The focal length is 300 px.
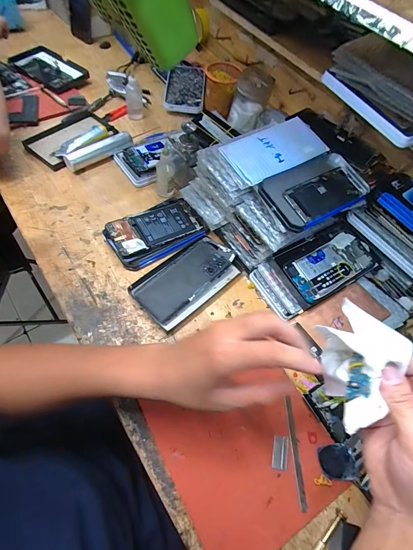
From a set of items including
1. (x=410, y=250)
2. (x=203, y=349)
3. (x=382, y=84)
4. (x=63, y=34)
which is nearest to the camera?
(x=203, y=349)

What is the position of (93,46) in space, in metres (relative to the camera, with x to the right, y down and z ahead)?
(-0.305, -0.613, 0.807)

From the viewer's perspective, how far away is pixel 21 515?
0.30 m

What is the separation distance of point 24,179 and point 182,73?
1.549 feet

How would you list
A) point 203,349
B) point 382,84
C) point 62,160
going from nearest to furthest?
point 203,349
point 382,84
point 62,160

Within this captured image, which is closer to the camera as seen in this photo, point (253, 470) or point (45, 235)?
point (253, 470)

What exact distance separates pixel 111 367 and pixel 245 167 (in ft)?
1.07

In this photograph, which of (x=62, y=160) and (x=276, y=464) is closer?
(x=276, y=464)

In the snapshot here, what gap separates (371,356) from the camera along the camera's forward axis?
0.873ft

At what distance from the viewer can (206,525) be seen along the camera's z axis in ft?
1.10

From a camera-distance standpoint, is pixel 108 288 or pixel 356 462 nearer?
pixel 356 462

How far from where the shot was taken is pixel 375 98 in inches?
17.25

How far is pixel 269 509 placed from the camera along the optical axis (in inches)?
13.76

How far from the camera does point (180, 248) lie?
52.0 cm

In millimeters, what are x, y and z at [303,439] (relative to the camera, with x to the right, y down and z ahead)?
(127, 218, 393)

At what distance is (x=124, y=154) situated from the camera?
23.48 inches

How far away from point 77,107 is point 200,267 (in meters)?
0.48

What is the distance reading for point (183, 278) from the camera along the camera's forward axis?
493 mm

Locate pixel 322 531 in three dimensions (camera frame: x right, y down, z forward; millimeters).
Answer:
(135, 301, 346)

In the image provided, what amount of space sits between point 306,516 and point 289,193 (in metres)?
0.42

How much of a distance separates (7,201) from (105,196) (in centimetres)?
16.4

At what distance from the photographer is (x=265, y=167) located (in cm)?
44.5

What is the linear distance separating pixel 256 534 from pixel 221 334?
0.860 ft
